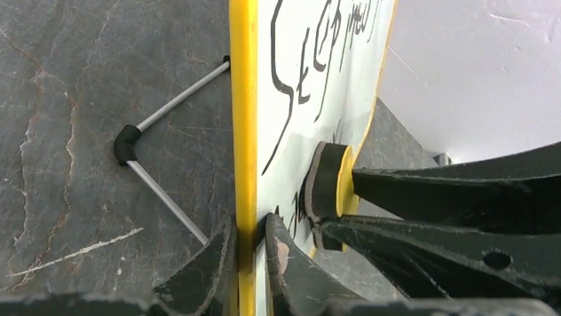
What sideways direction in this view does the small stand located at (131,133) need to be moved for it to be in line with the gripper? right
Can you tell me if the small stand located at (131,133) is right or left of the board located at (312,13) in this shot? left
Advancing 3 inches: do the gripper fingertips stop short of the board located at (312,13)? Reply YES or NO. NO.
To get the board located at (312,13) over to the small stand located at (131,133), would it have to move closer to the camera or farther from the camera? farther
